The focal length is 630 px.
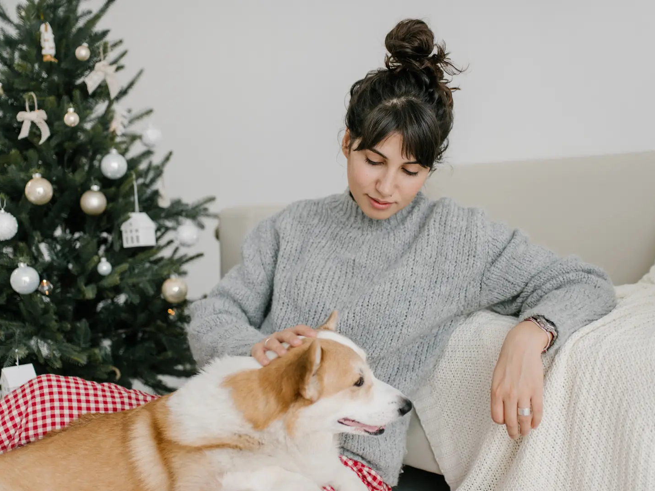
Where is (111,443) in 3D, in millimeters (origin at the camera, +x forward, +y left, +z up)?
(1221, 429, -394)

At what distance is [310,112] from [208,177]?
0.83 metres

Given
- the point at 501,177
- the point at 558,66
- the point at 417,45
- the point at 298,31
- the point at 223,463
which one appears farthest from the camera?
the point at 298,31

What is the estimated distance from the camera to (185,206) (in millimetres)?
2358

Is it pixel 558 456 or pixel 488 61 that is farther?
pixel 488 61

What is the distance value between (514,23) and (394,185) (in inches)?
63.9

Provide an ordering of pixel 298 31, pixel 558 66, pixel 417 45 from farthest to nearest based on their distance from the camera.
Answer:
pixel 298 31 → pixel 558 66 → pixel 417 45

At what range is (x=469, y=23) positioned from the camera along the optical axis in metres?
2.80

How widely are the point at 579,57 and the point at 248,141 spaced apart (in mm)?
1872

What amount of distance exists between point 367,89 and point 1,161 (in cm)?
129

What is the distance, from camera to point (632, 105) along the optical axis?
2.43 metres

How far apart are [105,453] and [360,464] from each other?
1.82 ft

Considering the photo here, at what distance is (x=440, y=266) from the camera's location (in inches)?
58.3

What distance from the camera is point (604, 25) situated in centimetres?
245

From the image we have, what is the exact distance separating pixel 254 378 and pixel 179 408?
0.53ft

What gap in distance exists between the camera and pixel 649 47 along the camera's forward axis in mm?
2364

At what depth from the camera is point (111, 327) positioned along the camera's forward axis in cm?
222

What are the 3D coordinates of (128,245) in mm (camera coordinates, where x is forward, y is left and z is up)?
(2079, 673, -1)

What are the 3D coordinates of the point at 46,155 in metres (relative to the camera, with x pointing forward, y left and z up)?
(1.99, 0.91, 0.29)

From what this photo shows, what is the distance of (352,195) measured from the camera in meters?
1.60

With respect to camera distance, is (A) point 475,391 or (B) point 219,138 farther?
(B) point 219,138

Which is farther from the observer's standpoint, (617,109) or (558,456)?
(617,109)

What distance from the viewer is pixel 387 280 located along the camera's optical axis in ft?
4.87
